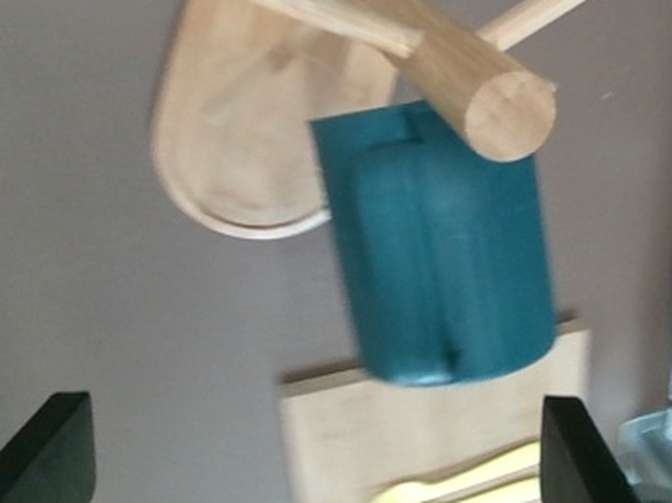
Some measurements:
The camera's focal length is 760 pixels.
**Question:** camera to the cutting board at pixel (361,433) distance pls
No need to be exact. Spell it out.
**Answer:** five hundred seventy-eight millimetres

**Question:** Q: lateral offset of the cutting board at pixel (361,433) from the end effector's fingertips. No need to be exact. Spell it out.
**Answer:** seven millimetres right

